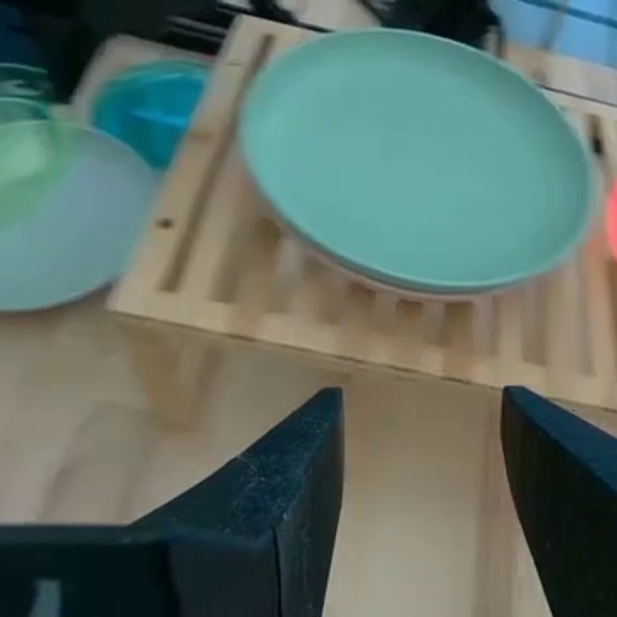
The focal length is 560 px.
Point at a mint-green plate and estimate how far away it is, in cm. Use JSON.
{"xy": [417, 155], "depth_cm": 28.5}
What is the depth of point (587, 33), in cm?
239.9
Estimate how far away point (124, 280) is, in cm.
27.2
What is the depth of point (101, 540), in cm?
3.5
